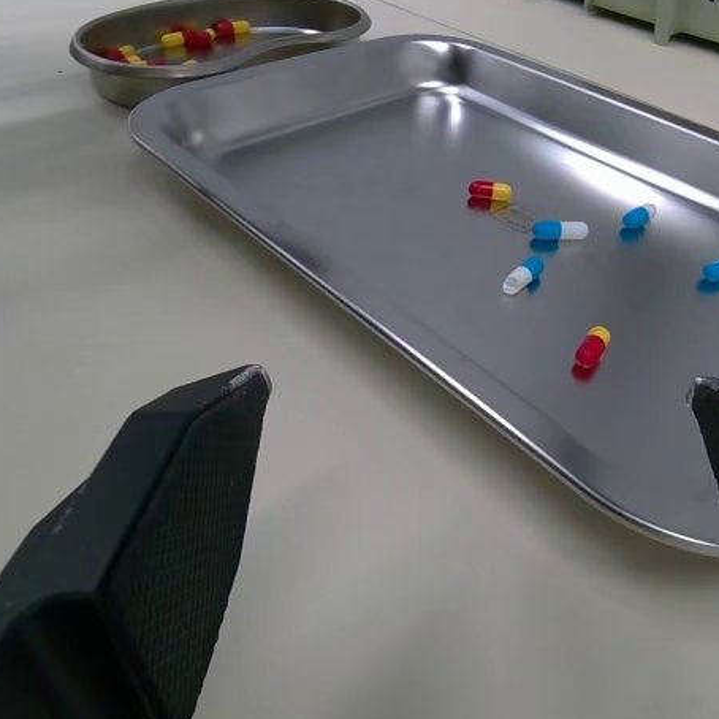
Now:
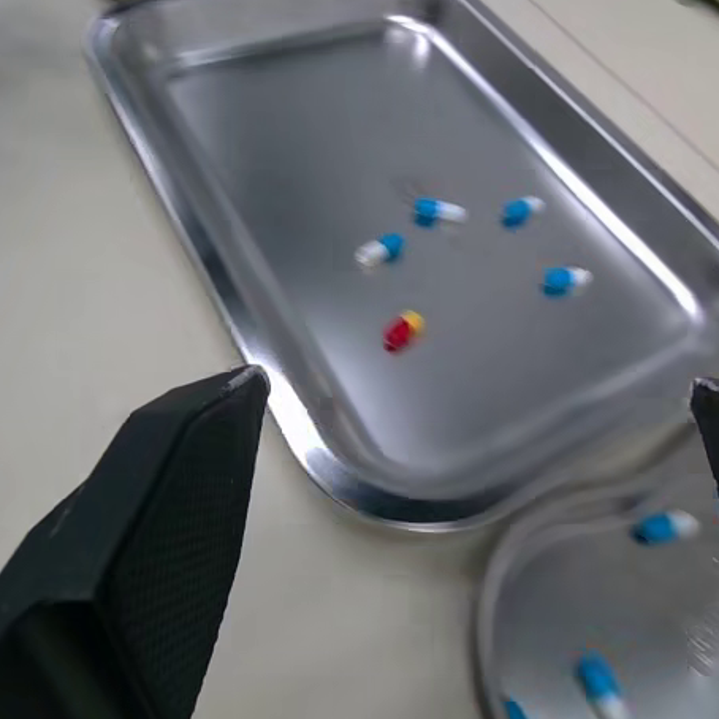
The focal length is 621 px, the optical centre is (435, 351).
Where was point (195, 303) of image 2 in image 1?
[343, 367]
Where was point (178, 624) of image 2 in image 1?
on the gripper
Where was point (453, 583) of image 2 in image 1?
out of view
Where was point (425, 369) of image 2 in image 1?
[636, 385]
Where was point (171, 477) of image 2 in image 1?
on the gripper
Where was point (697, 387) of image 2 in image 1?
on the gripper
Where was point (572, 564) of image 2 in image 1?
out of view
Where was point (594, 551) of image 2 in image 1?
out of view
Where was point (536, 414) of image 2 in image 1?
out of view
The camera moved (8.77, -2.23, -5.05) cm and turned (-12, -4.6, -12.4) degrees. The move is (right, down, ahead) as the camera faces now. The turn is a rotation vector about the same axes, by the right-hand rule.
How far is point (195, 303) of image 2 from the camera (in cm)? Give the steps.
Same point in image 1: (343, 367)
Lens distortion: small
Corrected for the turn = (343, 367) rotated by (12, 4.6, 12.4) degrees = (405, 222)
Shift in x = 405 - 195 = 210 px
Pixels from centre = 405 - 435 = -30 px
Depth = (focal length * move right - pixels from centre * move ahead) / shift = (621 * 8.77 - (-30) * (-5.05)) / 210 = (5446.17 - 151.5) / 210 = 5294.67 / 210 = 25.2 cm
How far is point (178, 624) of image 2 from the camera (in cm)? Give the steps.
Same point in image 1: it moves with the camera, so can't triangulate
Depth by eye: about 6.7 cm
